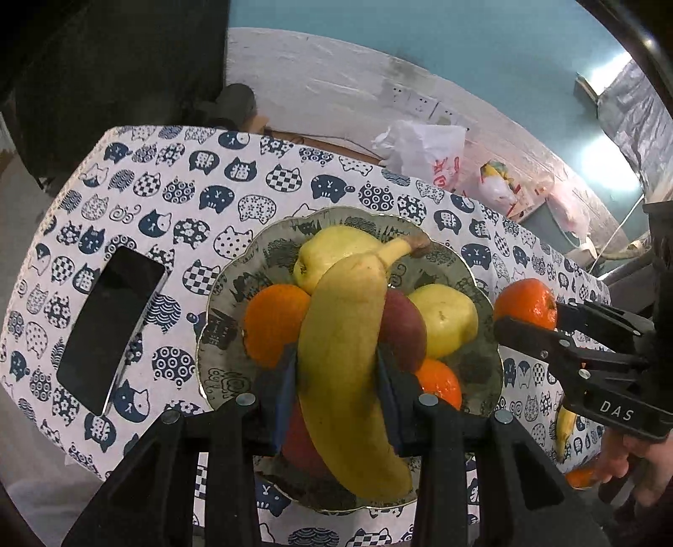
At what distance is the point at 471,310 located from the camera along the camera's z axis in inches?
7.67

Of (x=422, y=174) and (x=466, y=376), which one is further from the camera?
(x=422, y=174)

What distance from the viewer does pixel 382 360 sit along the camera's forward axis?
0.102 meters

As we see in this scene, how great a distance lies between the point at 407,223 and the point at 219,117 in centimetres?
60.8

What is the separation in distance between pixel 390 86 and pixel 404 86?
0.128ft

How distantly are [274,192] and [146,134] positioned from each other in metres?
0.226

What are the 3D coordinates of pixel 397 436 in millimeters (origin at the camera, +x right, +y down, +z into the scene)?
(19, 47, 68)

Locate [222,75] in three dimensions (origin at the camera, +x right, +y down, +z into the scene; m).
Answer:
(-0.351, -0.653, 0.552)

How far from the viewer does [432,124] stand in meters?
0.664

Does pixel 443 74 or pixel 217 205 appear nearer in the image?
pixel 217 205

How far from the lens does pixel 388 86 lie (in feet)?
1.902

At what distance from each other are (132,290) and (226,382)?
0.124m

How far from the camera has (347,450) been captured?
9.4cm

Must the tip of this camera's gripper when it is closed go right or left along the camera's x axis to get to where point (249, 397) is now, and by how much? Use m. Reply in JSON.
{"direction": "left", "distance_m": 0.028}

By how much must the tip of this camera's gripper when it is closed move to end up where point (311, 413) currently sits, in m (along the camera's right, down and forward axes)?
(-0.010, 0.022, -0.028)

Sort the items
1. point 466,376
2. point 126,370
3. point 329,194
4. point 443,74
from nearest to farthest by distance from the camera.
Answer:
point 126,370 < point 466,376 < point 329,194 < point 443,74

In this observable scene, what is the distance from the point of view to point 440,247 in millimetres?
227

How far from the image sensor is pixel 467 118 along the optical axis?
1.987 ft

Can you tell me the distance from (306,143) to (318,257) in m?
0.795

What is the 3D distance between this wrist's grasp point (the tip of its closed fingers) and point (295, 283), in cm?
8.6

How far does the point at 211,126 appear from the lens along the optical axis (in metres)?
0.542

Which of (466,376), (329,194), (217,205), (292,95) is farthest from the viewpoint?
(292,95)

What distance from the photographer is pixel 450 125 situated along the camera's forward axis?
0.630 meters

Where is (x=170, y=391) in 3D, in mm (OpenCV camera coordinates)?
(-136, 89, 169)

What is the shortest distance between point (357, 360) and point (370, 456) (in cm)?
4.5

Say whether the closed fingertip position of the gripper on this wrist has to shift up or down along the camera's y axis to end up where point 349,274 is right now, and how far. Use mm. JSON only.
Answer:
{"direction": "up", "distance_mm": 39}
